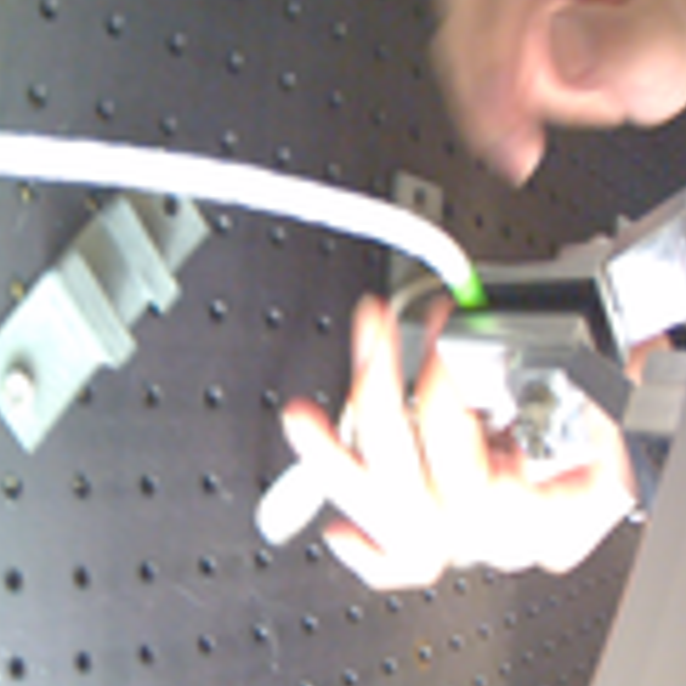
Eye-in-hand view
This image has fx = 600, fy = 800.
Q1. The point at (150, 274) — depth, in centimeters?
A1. Looks like 18.3 cm.

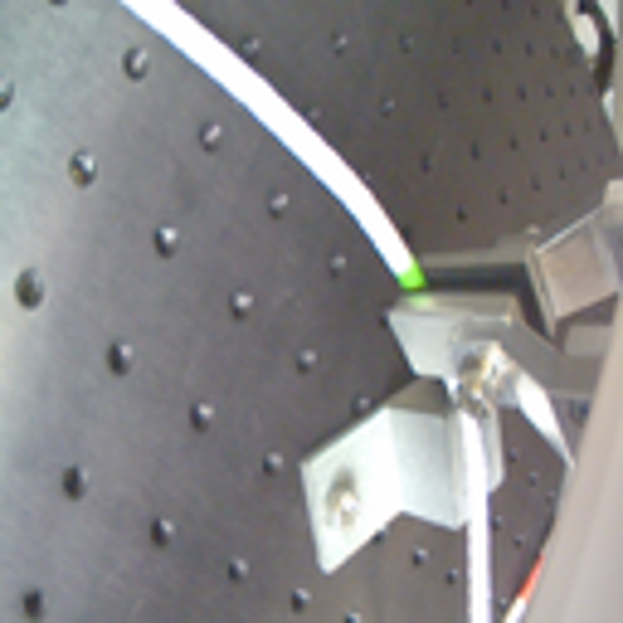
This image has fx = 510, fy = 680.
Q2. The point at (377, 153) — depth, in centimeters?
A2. Looks like 17.2 cm.

